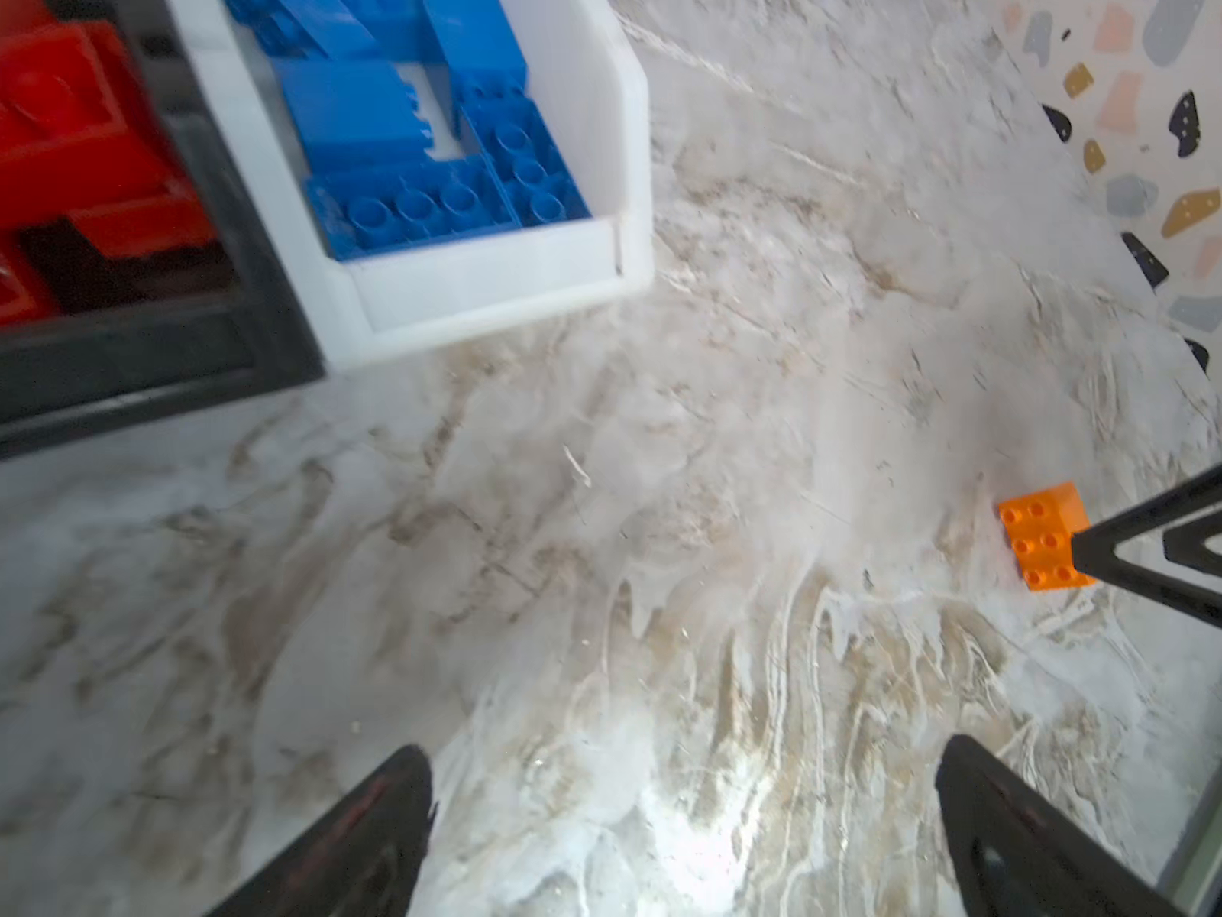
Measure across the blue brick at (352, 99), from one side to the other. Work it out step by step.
Real span ≈ 3.6 cm
Edge pixels: (348, 61), (361, 166)
Span in the image = √((361 − 348)² + (166 − 61)²) = 106 px
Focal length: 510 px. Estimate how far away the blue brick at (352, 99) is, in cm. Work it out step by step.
Distance from the camera = focal length × real span / span in the image = 510 × 3.6 / 106 = 17.3 cm
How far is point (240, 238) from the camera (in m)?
0.134
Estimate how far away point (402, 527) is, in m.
0.183
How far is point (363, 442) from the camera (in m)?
0.186
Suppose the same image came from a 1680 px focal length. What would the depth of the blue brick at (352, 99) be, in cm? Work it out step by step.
Distance from the camera = focal length × real span / span in the image = 1680 × 3.6 / 106 = 57.1 cm
